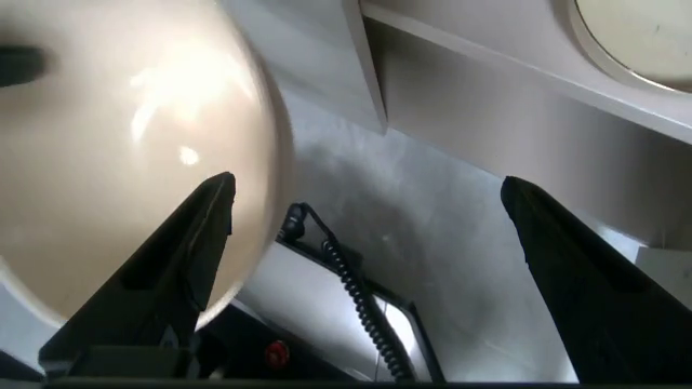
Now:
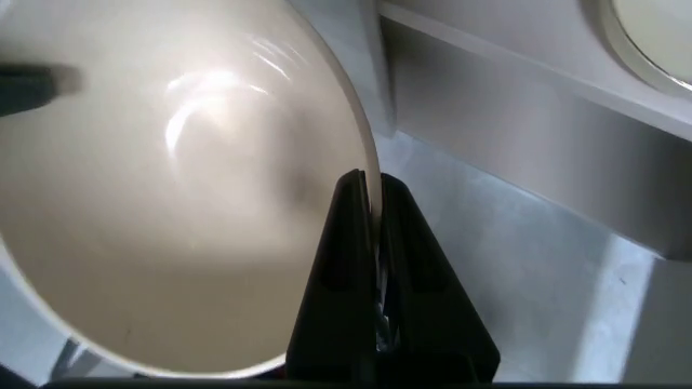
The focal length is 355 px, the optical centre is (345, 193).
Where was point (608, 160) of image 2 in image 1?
[593, 153]
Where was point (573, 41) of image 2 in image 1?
[544, 39]
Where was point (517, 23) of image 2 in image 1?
[494, 22]
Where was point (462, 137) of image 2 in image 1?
[453, 133]
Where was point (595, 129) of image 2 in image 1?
[580, 123]
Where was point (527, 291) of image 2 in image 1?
[519, 282]
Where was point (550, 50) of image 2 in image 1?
[524, 47]
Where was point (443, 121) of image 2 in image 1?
[435, 118]
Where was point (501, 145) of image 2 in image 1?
[490, 140]
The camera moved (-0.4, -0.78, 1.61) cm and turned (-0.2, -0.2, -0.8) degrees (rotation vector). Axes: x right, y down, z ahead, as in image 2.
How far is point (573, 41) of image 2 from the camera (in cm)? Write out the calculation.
Same point in image 1: (544, 39)
Lens distortion: small
With the camera's turn undone = (544, 39) rotated by (0.2, 0.2, 0.8) degrees = (548, 40)
Parallax in x = 548 - 573 = -25 px
Pixels from centre = 548 - 345 = 203 px
Depth = (focal length * move right - pixels from centre * move ahead) / parallax = (355 * (-0.4) - 203 * 1.61) / (-25) = (-142 - 326.83) / (-25) = -468.83 / (-25) = 18.8 cm
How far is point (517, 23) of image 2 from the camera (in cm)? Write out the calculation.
Same point in image 1: (494, 22)
Lens distortion: small
With the camera's turn undone = (494, 22) rotated by (0.2, 0.2, 0.8) degrees = (498, 22)
Parallax in x = 498 - 517 = -19 px
Pixels from centre = 498 - 345 = 153 px
Depth = (focal length * move right - pixels from centre * move ahead) / parallax = (355 * (-0.4) - 153 * 1.61) / (-19) = (-142 - 246.33) / (-19) = -388.33 / (-19) = 20.4 cm
